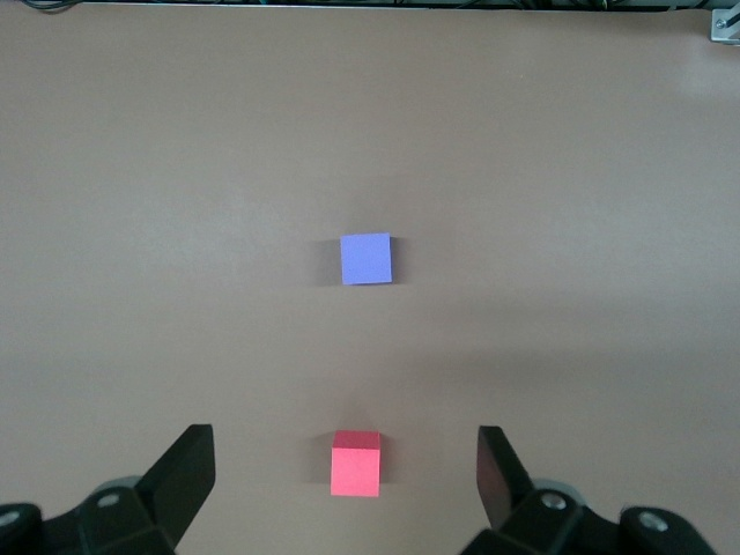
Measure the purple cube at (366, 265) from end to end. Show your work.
Real span: about 6.1 cm
Endpoints: (365, 233), (367, 283)
Span in the image = sqrt((367 - 365)^2 + (283 - 233)^2) = 50 px
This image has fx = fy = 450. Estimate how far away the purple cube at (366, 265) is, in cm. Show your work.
Distance from the camera = focal length * real span / span in the image = 450 * 6.1 / 50 = 54.9 cm
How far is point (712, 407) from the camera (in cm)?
62.3
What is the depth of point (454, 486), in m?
0.62
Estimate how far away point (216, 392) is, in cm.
61.6
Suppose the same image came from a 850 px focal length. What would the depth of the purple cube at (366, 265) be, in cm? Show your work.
Distance from the camera = focal length * real span / span in the image = 850 * 6.1 / 50 = 103.7 cm
